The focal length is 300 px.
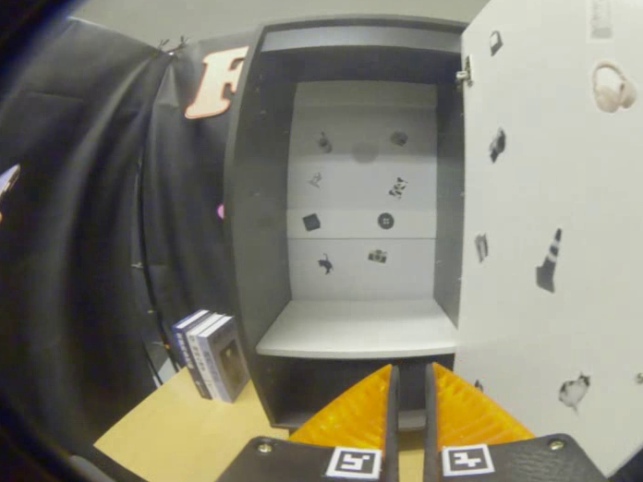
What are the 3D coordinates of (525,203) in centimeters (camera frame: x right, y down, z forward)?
(16.8, -3.9, 21.1)

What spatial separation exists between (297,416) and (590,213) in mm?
585

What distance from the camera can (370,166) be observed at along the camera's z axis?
0.69 meters

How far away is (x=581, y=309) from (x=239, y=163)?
446 millimetres

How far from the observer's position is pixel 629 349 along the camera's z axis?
0.283ft

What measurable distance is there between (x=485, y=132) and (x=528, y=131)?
9.4 cm

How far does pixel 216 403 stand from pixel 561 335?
83.2 cm

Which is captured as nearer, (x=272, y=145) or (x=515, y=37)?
(x=515, y=37)

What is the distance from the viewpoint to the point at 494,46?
0.751 ft

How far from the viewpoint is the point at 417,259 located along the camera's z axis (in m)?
0.69

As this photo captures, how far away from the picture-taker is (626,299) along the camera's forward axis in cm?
9.5

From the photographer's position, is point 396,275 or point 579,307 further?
point 396,275

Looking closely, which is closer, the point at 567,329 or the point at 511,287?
the point at 567,329

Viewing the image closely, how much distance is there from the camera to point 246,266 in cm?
46.8

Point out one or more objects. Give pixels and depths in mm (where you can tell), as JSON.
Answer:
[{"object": "cabinet", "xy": [357, 210], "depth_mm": 701}, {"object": "wooden table", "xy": [182, 441]}, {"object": "light shelf", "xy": [357, 329], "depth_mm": 510}]

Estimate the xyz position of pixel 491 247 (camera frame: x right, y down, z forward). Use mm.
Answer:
(177, 8, 282)

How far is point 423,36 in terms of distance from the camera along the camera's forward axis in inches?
13.88

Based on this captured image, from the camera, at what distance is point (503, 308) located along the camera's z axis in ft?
0.82
